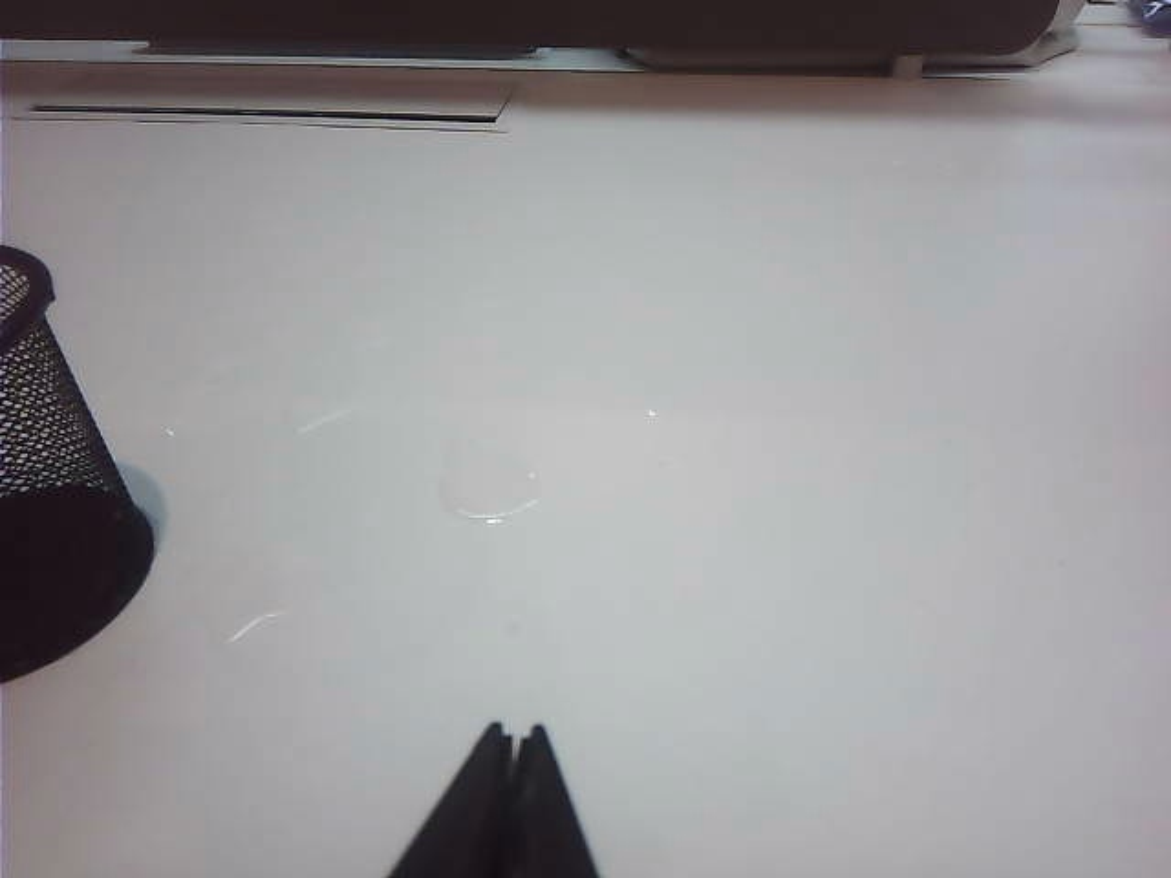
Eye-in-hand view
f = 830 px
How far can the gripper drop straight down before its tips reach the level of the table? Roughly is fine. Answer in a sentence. The drop is 12 centimetres.
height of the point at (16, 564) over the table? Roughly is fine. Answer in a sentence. It's 3 centimetres up.
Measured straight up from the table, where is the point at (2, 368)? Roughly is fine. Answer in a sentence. Its height is 8 centimetres.
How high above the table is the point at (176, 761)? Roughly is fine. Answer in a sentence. It's 0 centimetres up.
